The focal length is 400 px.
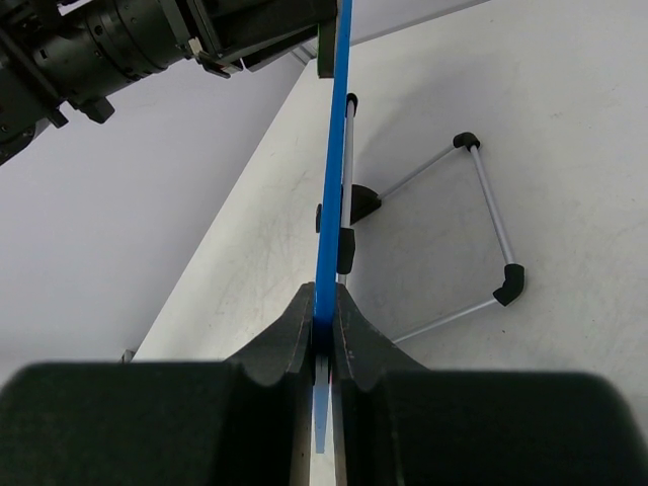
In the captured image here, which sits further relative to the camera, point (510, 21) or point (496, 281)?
point (510, 21)

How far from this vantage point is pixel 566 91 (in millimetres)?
269

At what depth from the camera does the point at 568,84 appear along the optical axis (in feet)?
0.889

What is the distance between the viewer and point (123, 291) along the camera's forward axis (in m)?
0.781

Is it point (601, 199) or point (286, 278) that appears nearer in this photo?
point (601, 199)

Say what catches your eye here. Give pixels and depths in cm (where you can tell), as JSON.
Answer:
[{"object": "board", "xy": [333, 152], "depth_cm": 13.6}, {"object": "folding wire stand", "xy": [492, 205]}]

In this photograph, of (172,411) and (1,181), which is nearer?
(172,411)

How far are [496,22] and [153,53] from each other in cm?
30.6

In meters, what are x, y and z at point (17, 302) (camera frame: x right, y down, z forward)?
(-0.554, 0.096, 0.704)

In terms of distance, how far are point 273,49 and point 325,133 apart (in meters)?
0.256

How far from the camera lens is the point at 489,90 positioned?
0.330 meters

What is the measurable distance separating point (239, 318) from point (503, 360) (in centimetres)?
34.9

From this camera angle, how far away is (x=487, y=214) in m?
0.272

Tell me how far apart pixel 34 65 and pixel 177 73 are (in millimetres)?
500

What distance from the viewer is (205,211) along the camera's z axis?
2.663 feet

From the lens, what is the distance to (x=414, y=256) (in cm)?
30.8

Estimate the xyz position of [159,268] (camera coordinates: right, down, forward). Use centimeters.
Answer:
(-33.8, 4.1, 80.2)

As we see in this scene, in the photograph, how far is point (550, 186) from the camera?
24.5 centimetres
